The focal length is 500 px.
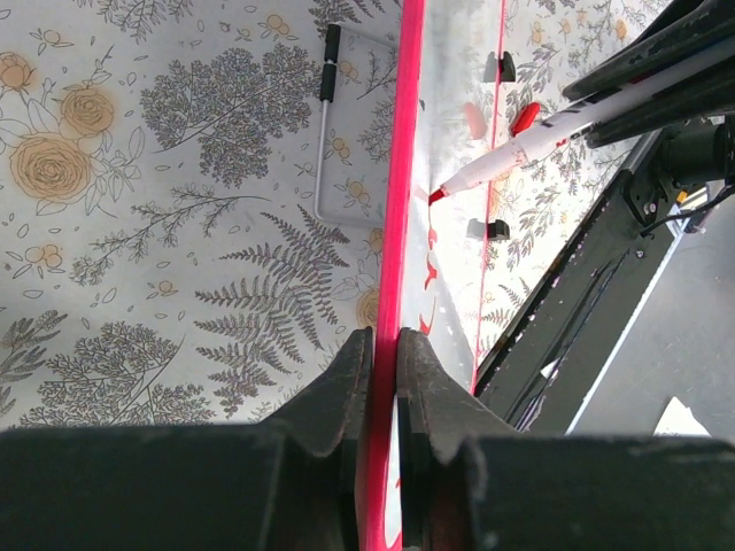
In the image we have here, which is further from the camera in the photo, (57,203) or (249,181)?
(249,181)

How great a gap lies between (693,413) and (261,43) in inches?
26.03

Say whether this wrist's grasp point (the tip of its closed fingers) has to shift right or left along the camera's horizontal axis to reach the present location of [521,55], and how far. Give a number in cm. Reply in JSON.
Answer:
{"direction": "right", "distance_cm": 14.3}

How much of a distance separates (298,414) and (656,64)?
13.3 centimetres

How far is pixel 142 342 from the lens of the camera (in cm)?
32.3

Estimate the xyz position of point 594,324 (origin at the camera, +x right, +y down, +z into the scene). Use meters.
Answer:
(0.247, 0.053, 0.521)

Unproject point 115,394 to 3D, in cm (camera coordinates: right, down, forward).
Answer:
(-15.7, 7.4, 31.6)

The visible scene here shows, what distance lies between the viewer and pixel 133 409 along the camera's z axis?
32.0 cm

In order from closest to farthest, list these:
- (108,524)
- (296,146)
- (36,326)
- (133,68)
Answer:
1. (108,524)
2. (36,326)
3. (133,68)
4. (296,146)

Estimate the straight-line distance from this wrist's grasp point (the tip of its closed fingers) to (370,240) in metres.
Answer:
0.253

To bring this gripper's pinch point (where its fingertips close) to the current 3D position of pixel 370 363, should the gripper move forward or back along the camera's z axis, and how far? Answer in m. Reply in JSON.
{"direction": "back", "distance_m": 0.036}

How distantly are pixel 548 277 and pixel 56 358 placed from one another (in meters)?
0.426

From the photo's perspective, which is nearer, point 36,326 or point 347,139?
point 36,326

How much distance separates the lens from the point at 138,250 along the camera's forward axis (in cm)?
32.1

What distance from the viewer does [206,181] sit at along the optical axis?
340 millimetres

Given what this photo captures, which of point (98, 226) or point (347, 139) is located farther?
point (347, 139)

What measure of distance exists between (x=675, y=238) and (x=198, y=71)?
568mm

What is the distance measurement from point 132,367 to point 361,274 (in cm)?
17.2

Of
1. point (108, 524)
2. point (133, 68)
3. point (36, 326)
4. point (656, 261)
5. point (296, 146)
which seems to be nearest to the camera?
point (108, 524)

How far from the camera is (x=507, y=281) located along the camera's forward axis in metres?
0.465

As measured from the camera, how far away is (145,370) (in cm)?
32.3

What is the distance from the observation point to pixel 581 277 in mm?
511

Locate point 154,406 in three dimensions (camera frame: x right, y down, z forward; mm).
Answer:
(-137, 85, 326)

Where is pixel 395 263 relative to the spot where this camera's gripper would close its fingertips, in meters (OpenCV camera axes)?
(0.000, -0.024, -0.014)

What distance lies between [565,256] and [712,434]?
0.373 meters

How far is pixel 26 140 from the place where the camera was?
0.295 meters

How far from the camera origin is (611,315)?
535 mm
